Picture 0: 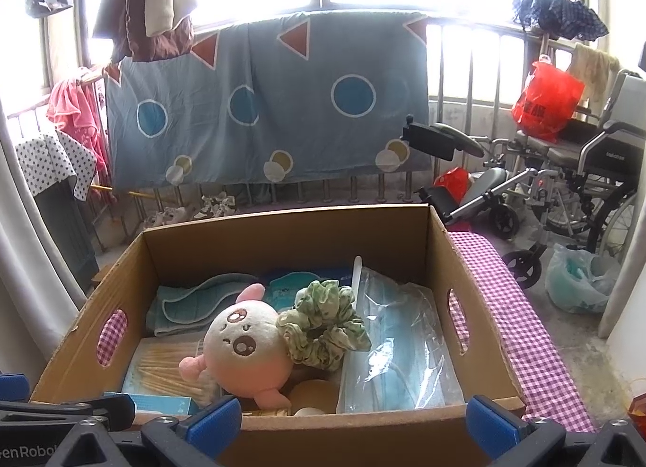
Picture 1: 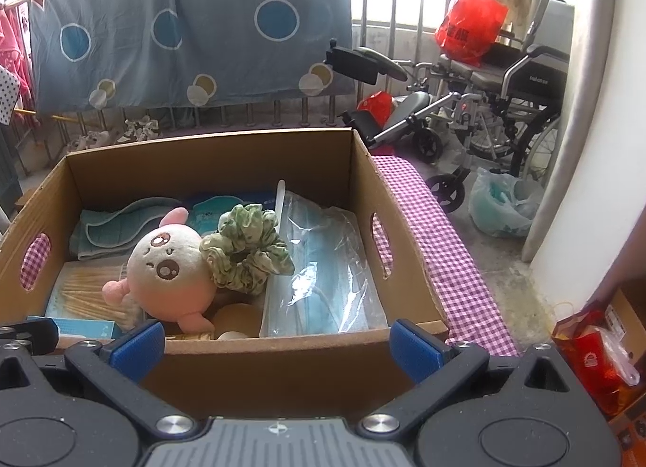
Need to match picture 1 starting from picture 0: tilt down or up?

down

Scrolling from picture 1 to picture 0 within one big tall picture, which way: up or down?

up

